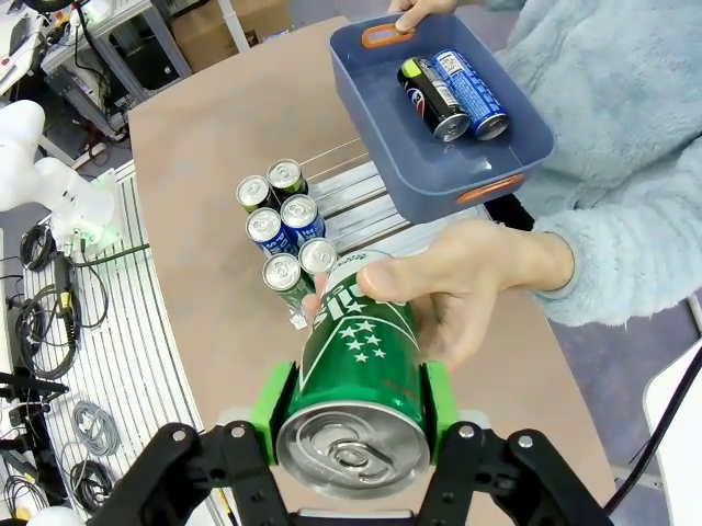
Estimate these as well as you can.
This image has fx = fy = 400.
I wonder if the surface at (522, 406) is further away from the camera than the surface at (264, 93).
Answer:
no
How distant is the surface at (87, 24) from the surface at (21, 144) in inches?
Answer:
44.2
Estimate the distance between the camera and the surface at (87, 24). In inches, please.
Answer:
46.2
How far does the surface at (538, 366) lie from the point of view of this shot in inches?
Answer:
22.7
